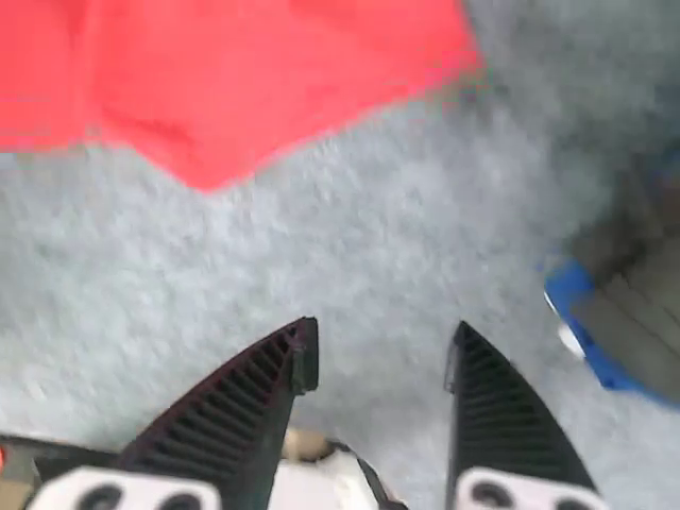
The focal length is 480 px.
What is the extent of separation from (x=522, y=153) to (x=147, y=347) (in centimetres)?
18.2

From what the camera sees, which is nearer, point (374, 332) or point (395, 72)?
point (395, 72)

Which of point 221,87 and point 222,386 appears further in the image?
point 221,87

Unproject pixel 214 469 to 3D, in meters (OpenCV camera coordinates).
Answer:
(-0.023, 0.036, 0.080)

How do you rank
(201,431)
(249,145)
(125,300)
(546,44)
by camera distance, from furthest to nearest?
(125,300)
(249,145)
(546,44)
(201,431)

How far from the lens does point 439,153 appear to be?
0.17m

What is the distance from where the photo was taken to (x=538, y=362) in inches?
8.51

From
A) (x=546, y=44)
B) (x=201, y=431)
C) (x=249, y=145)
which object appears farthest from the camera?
(x=249, y=145)

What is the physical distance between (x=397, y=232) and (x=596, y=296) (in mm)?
75

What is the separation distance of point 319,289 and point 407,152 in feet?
0.23

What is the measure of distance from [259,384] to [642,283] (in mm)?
101

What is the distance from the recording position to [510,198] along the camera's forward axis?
0.573ft

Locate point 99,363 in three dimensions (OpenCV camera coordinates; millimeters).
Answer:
(-121, 52, 231)

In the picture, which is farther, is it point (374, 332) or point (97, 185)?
point (374, 332)

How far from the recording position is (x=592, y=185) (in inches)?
6.71

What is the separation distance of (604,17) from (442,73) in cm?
4.9

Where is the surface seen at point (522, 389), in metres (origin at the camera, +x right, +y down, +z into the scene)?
(0.035, 0.027, 0.098)

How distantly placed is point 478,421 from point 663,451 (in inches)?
8.55

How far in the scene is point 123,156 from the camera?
0.17 meters

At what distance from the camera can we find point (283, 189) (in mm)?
178

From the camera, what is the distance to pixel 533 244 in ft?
0.60

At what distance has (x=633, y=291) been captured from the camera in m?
0.13

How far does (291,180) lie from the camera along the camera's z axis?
0.576 ft
